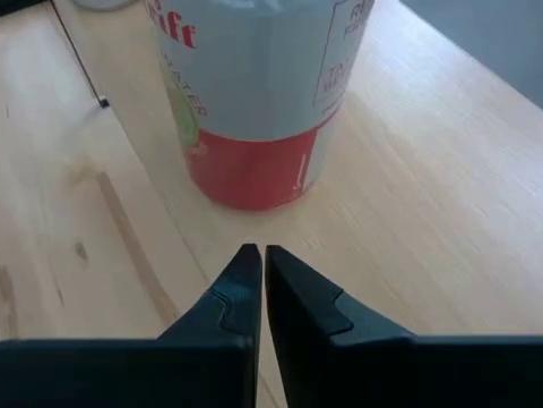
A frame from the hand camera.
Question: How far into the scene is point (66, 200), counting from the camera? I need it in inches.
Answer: Maybe 12.9 in.

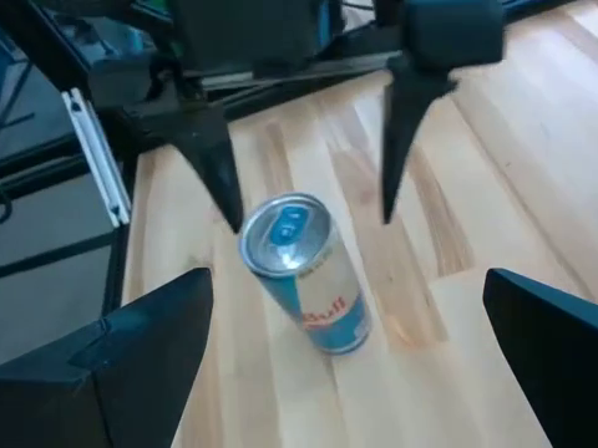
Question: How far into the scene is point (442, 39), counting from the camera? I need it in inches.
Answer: Maybe 6.2 in.

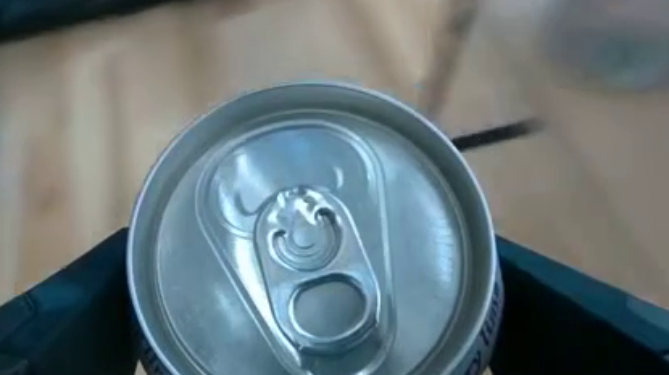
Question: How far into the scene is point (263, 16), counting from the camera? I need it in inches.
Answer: Maybe 18.0 in.

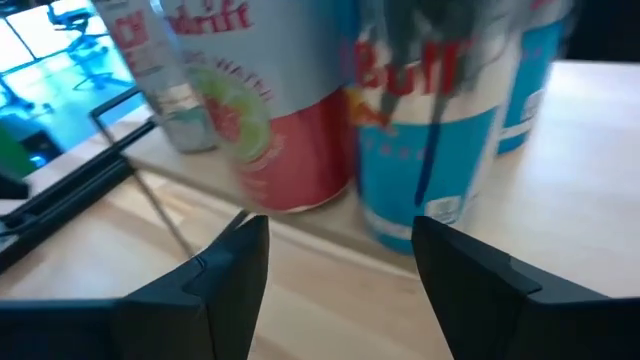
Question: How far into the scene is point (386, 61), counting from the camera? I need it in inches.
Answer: Maybe 3.5 in.

